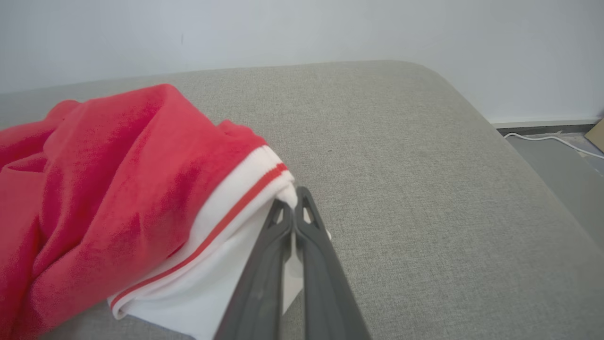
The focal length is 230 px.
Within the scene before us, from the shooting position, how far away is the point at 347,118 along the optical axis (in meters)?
0.259

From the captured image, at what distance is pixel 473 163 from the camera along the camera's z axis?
0.742 feet

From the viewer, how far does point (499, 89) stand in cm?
60.6

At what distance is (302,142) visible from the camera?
0.231 m

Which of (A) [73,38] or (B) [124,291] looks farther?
(A) [73,38]

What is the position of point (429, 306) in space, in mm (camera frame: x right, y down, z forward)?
(83, 89, 147)

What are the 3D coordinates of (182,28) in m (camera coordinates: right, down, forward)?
(-0.227, -0.269, 0.438)

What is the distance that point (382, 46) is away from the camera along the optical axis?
49.6 centimetres

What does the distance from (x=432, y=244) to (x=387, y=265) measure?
4.0 centimetres

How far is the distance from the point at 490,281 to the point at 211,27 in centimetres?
54.5

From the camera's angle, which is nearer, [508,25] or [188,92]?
[188,92]

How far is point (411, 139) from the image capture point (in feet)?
0.795

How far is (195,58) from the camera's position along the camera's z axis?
48.1 centimetres

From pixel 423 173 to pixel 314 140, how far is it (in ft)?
0.351

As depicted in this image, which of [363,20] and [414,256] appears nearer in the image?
[414,256]

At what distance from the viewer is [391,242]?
171 millimetres

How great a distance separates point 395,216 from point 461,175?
0.088 meters
